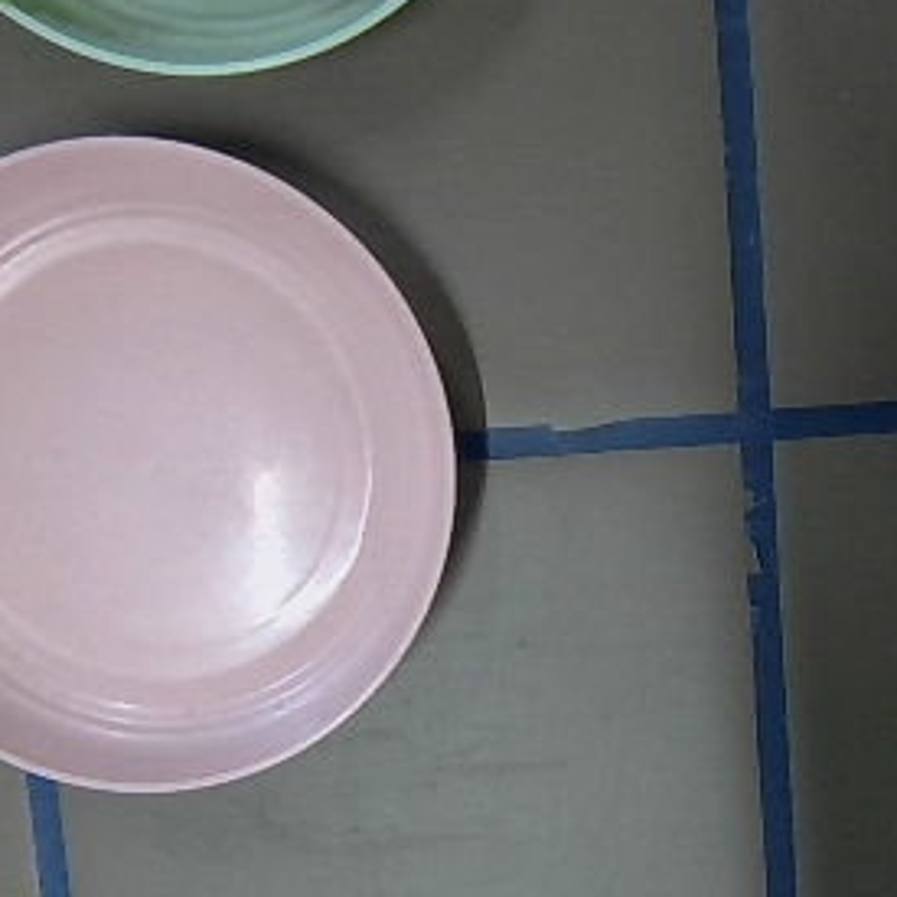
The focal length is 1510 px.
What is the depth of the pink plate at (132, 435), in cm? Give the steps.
Actual size ≈ 20.2 cm
Opposite edges: (130, 138), (130, 790)
Size in pixels = 790 - 138 = 652 px
Depth = focal length × actual size / size in pixels = 1510 × 20.2 / 652 = 46.8 cm
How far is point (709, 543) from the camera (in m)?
0.483
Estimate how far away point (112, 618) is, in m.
0.488
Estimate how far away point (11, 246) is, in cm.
46.6
